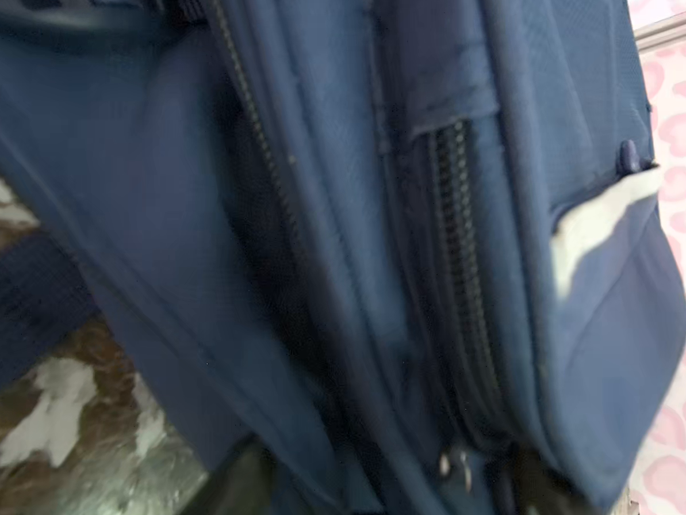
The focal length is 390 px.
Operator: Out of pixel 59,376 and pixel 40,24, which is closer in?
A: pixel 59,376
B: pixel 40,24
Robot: B
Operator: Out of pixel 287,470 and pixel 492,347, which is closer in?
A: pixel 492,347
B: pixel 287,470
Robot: A
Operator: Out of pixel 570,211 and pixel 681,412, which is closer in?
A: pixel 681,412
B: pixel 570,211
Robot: B
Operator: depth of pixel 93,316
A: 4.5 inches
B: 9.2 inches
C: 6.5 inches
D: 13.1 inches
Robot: A
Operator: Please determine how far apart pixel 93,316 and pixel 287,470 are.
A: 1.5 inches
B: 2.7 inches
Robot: B
